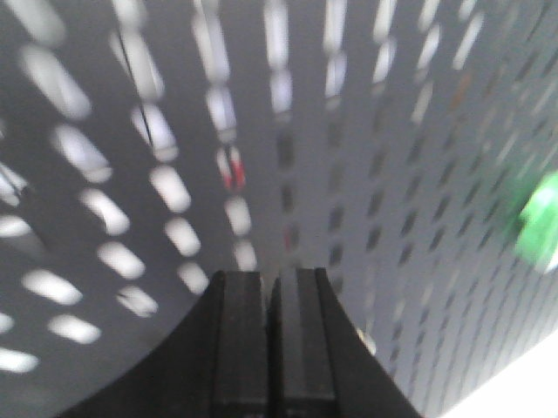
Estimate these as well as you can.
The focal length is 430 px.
The distance between the lens and the spot at pixel column 98, row 290 is 11.1 cm.
Between the spot at pixel column 175, row 312 and the spot at pixel column 221, row 61, the one more in the foreground is the spot at pixel column 221, row 61.
In camera coordinates, the spot at pixel column 97, row 387 has a depth of 12.9 cm.
